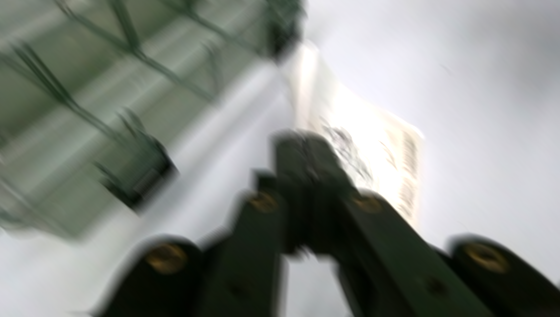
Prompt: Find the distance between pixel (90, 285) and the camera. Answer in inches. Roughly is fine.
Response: Approximately 5 inches.

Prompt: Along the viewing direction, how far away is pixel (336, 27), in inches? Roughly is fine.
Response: The camera is 8 inches from pixel (336, 27).

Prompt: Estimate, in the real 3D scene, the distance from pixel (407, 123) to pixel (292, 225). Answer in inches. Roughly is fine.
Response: roughly 5 inches

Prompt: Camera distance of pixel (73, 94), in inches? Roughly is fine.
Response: It's 6 inches away.

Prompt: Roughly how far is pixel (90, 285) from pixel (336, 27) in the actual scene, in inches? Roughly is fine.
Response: Best guess: 8 inches.

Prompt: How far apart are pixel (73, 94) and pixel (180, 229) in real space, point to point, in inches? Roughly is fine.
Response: Looks like 4 inches.

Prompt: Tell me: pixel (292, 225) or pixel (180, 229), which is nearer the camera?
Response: Pixel (292, 225), it seems.

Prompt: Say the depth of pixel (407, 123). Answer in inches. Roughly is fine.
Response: Looks like 7 inches.

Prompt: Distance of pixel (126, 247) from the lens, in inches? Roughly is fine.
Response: 5 inches.

